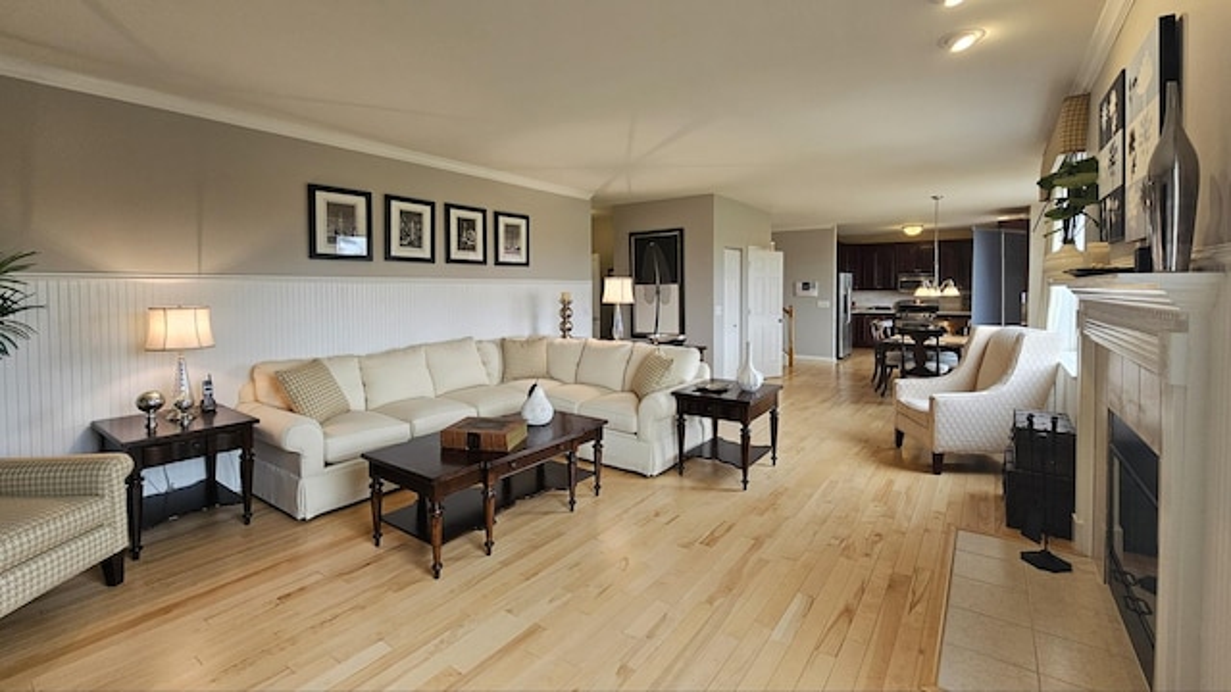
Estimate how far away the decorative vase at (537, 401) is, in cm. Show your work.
Edges: (536, 381), (536, 426)
Real size: about 27.5 cm
Size in pixels = 426 - 381 = 45 px
Focal length: about 570 px
Depth = focal length * real size / size in pixels = 570 * 27.5 / 45 = 348.3 cm
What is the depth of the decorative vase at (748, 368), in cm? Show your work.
Edges: (745, 343), (762, 387)
Real size: about 33.8 cm
Size in pixels = sqrt((762 - 745)^2 + (387 - 343)^2) = 47 px
Depth = focal length * real size / size in pixels = 570 * 33.8 / 47 = 409.9 cm
